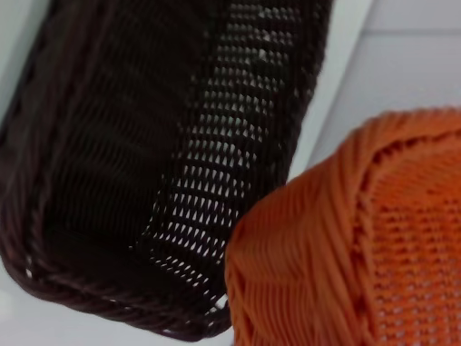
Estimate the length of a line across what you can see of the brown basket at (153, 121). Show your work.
Real span: about 19.1 cm
Opposite edges: (29, 58), (296, 141)
Span in the image = sqrt((296 - 29)^2 + (141 - 58)^2) = 280 px
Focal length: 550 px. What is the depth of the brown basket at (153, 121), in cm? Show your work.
Distance from the camera = focal length * real span / span in the image = 550 * 19.1 / 280 = 37.5 cm
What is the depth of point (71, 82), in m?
0.253
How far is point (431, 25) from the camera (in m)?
0.660
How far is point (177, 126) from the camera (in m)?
0.435
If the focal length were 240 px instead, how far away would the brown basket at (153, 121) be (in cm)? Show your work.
Distance from the camera = focal length * real span / span in the image = 240 * 19.1 / 280 = 16.4 cm
